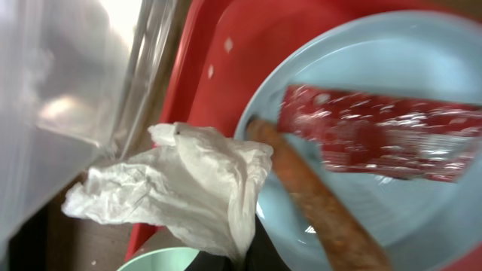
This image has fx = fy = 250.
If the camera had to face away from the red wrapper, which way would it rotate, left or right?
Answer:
Left
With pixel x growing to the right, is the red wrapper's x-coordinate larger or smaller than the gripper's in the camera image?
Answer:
Larger
